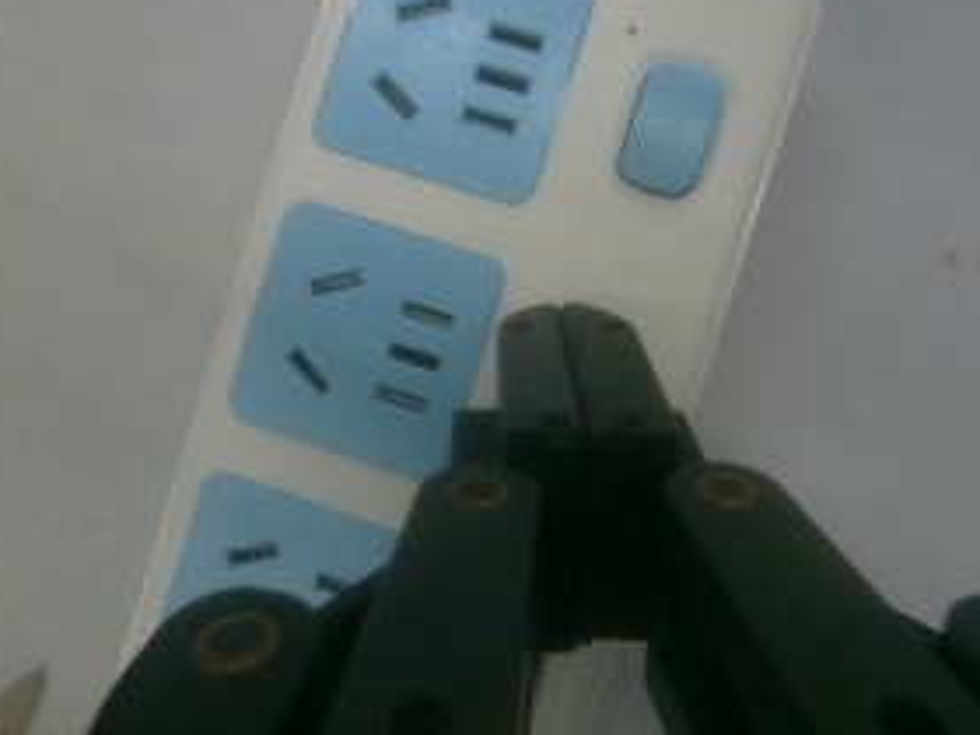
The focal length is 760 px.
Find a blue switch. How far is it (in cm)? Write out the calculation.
Pixel: (680, 96)
Endpoints: (652, 194), (691, 63)
Apparent size = sqrt((691 - 652)**2 + (194 - 63)**2) = 137 px
Actual size ~ 1.8 cm
Distance from the camera = focal length * actual size / apparent size = 760 * 1.8 / 137 = 10.0 cm
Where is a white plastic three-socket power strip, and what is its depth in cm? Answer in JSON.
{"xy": [540, 96], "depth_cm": 10.6}
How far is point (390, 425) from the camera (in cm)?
10.9
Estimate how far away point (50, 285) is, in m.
0.149
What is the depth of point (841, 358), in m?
0.138
